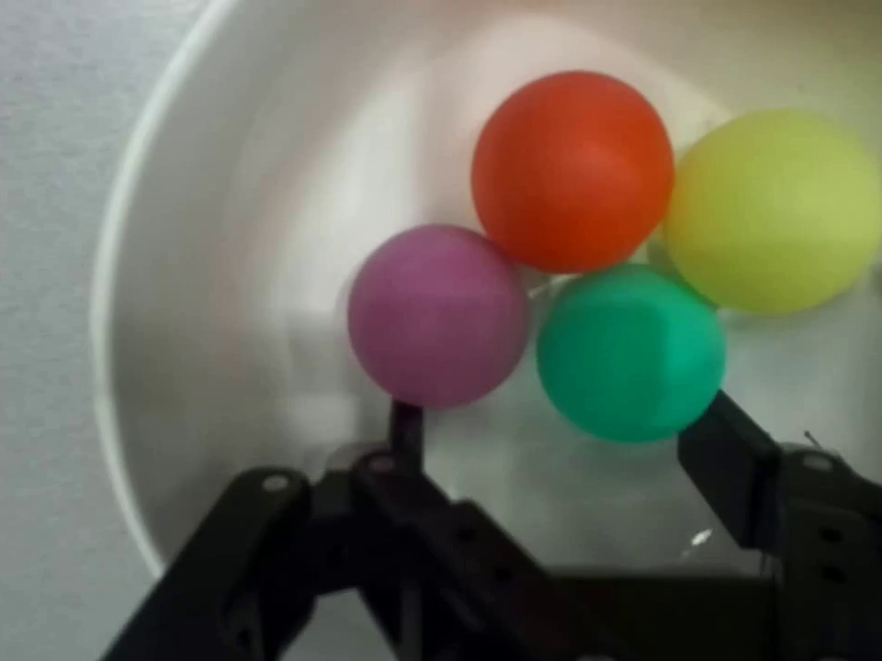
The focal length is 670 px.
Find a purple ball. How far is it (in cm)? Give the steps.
Position in the image: (439, 317)
Edges: (373, 253), (502, 382)
Size in the image = √((502 - 373)² + (382 - 253)²) = 182 px
Actual size ≈ 3.8 cm
Distance from the camera = focal length · actual size / size in the image = 670 · 3.8 / 182 = 14.0 cm
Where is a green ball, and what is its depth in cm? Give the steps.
Position in the image: (631, 352)
Edges: (536, 352), (726, 352)
Size in the image = 726 - 536 = 190 px
Actual size ≈ 3.8 cm
Distance from the camera = focal length · actual size / size in the image = 670 · 3.8 / 190 = 13.4 cm
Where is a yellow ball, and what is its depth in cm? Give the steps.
Position in the image: (775, 211)
Edges: (752, 313), (803, 111)
Size in the image = √((803 - 752)² + (313 - 111)²) = 208 px
Actual size ≈ 3.8 cm
Distance from the camera = focal length · actual size / size in the image = 670 · 3.8 / 208 = 12.2 cm
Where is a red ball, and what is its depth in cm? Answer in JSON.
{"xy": [573, 172], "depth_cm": 11.7}
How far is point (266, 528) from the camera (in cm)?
10.3
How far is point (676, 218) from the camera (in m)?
0.132
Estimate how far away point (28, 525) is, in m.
0.205
